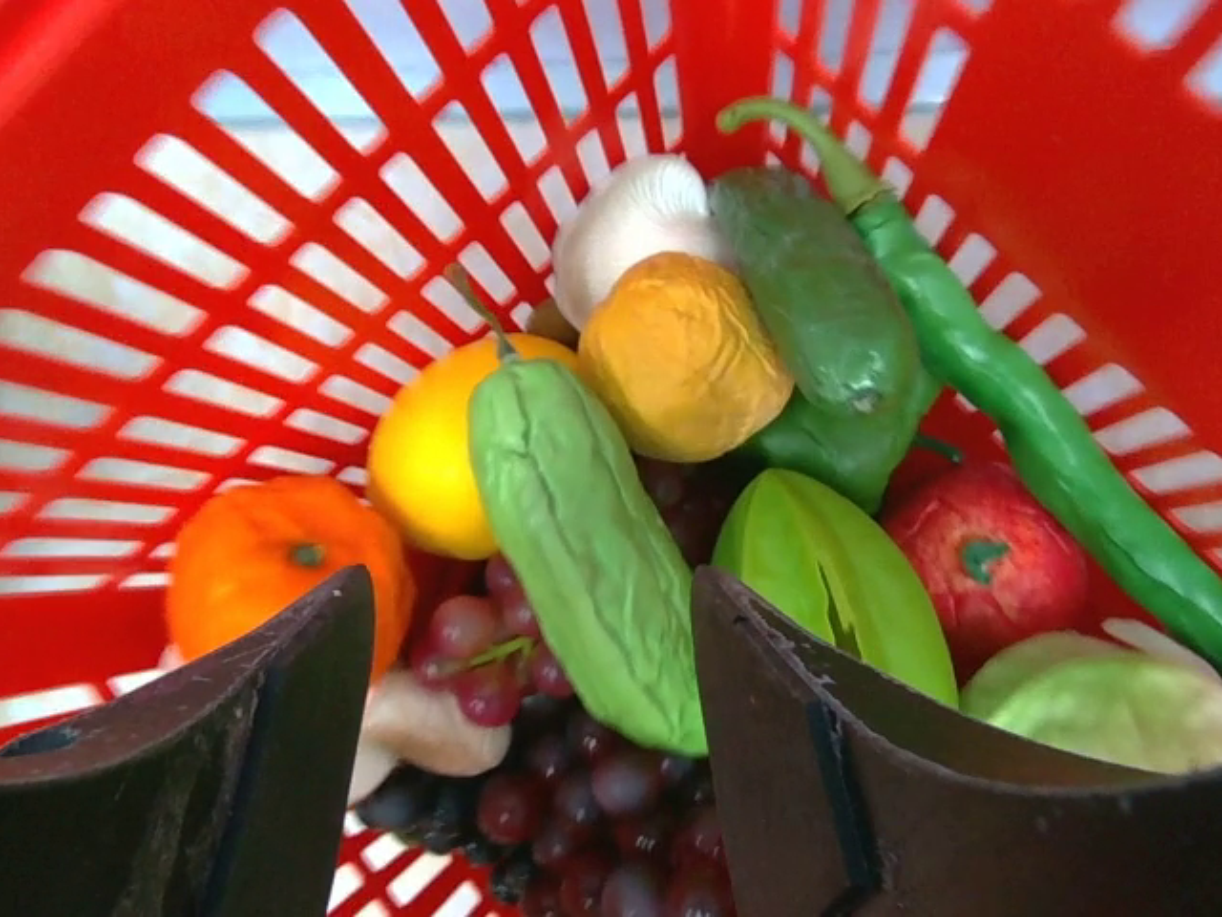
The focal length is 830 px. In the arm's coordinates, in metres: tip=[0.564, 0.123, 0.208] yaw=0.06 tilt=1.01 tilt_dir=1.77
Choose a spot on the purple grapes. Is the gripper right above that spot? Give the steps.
Purple grapes: at (566, 786)
Going straight down, the gripper lands at: (588, 574)
Error right in the image ≈ -0.016 m
Error up in the image ≈ -0.065 m
Image right, in the arm's axes = (cos(yaw), sin(yaw)) = (cos(0.06), sin(0.06)) = (0.998, 0.060)
Image up, in the arm's axes = (-sin(yaw), cos(yaw)) = (-0.060, 0.998)
Move = error right × image right + error up × image up = -0.016 × (0.998, 0.060) + (-0.065) × (-0.060, 0.998) = (-0.012, -0.066) m
New position = tip + move = (0.564, 0.123) + (-0.012, -0.066) = (0.552, 0.057) m
Distance to move = √((-0.012)² + (-0.066)²) = 0.067 m
Lined up (within 0.02 m)? 0.067 ≥ 0.02, so no
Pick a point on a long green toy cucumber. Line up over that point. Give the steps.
Long green toy cucumber: at (585, 535)
Going straight down, the gripper lands at: (588, 574)
Error right in the image ≈ 0.000 m
Error up in the image ≈ 0.010 m
Image right, in the arm's axes = (cos(yaw), sin(yaw)) = (cos(0.06), sin(0.06)) = (0.998, 0.060)
Image up, in the arm's axes = (-sin(yaw), cos(yaw)) = (-0.060, 0.998)
Move = error right × image right + error up × image up = 0.000 × (0.998, 0.060) + 0.010 × (-0.060, 0.998) = (-0.001, 0.010) m
New position = tip + move = (0.564, 0.123) + (-0.001, 0.010) = (0.563, 0.133) m
Distance to move = √((-0.001)² + 0.010²) = 0.010 m
Lined up before the move (within 0.02 m)? 0.010 < 0.02, so yes
